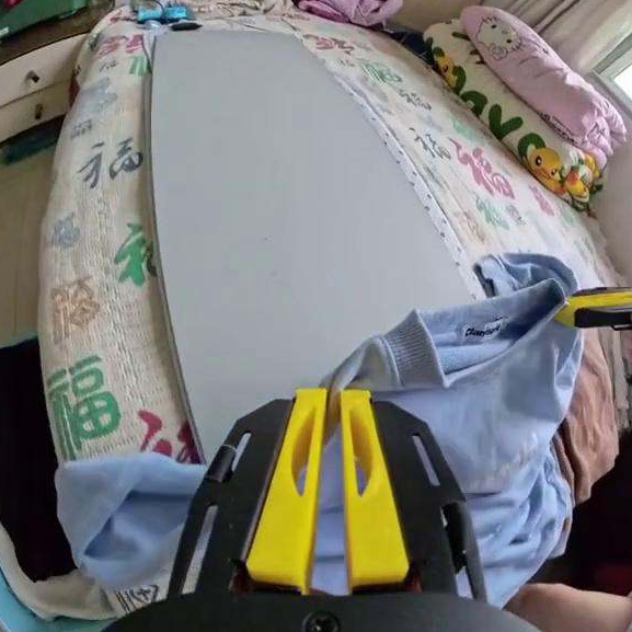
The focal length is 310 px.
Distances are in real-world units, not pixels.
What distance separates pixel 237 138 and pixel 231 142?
0.77 inches

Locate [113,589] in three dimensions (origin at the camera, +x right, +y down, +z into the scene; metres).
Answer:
(-0.235, 0.281, 0.201)

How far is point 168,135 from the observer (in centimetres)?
49.0

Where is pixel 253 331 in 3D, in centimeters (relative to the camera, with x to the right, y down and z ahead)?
(-7.6, 1.7, 37.1)

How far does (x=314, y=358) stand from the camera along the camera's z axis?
14.89 inches

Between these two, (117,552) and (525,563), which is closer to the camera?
(117,552)

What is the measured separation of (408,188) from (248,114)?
368mm

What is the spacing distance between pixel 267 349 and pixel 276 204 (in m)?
0.246

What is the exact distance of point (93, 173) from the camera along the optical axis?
0.435m

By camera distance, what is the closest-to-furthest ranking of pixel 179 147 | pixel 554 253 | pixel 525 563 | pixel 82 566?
pixel 82 566, pixel 525 563, pixel 179 147, pixel 554 253

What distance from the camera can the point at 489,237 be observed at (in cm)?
65.8

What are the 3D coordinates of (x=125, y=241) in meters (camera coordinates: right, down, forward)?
(-0.268, -0.117, 0.391)

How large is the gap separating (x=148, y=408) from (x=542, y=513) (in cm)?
59.9

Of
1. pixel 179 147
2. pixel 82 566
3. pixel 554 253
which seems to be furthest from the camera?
pixel 554 253

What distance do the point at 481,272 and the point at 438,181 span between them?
261mm

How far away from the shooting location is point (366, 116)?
726 millimetres

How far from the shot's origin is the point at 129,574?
0.201 m

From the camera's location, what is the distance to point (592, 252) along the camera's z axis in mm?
1049

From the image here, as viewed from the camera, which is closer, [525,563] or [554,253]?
[525,563]

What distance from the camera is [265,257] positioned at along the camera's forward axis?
42.5 cm

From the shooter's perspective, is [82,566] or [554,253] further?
[554,253]

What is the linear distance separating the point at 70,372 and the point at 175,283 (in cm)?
17.2

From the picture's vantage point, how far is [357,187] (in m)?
0.561
